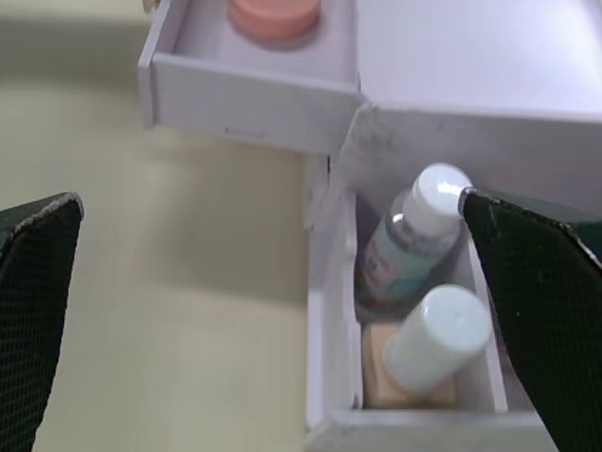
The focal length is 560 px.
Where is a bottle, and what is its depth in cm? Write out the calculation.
Pixel: (415, 234)
Endpoints: (379, 222), (437, 262)
Size in pixels = sqrt((437 - 379)^2 + (262 - 222)^2) = 70 px
Real size: about 2.7 cm
Distance = focal length * real size / size in pixels = 560 * 2.7 / 70 = 21.6 cm
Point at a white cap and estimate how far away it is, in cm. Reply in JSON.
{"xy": [447, 330], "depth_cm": 17.6}
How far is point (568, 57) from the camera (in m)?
0.233
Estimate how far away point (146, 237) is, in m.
0.306
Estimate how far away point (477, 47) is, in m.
0.235
